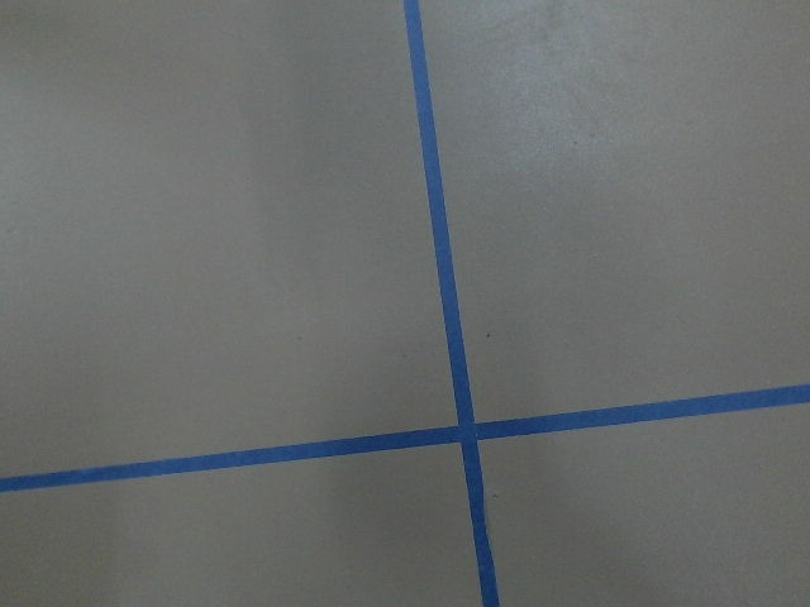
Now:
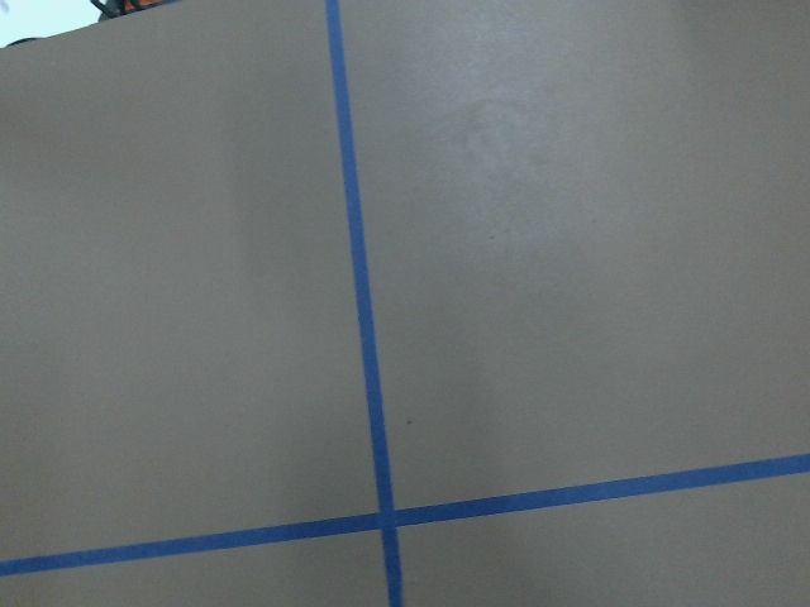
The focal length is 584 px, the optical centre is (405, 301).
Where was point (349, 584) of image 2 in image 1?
[428, 496]
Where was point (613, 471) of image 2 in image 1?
[704, 382]
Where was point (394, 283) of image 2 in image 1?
[470, 193]
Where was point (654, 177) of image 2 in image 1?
[755, 73]
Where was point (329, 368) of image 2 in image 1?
[404, 282]
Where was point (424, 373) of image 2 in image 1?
[503, 285]
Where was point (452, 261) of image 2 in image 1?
[532, 168]
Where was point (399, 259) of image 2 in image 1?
[475, 168]
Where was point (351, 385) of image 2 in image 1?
[426, 298]
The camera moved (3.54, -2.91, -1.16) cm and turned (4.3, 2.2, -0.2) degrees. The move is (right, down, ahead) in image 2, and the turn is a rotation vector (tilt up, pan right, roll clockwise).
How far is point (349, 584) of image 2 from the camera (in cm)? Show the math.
Match in image 1: (428, 496)
Lens distortion: small
Without the rotation = (428, 496) rotated by (-4.3, -2.2, 0.2) degrees = (405, 546)
Disparity in x = 405 - 349 = 56 px
Pixels from centre = 405 - 405 = 0 px
Depth = (focal length · move right - pixels from centre · move ahead) / disparity = (584 · 3.54 - 0 · (-1.16)) / 56 = (2067.36 - 0) / 56 = 2067.36 / 56 = 36.9 cm
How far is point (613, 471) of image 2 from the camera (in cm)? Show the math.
Match in image 1: (704, 382)
Lens distortion: small
Without the rotation = (704, 382) rotated by (-4.3, -2.2, 0.2) degrees = (680, 426)
Disparity in x = 680 - 613 = 67 px
Pixels from centre = 680 - 405 = 275 px
Depth = (focal length · move right - pixels from centre · move ahead) / disparity = (584 · 3.54 - 275 · (-1.16)) / 67 = (2067.36 - (-319)) / 67 = 2386.36 / 67 = 35.6 cm
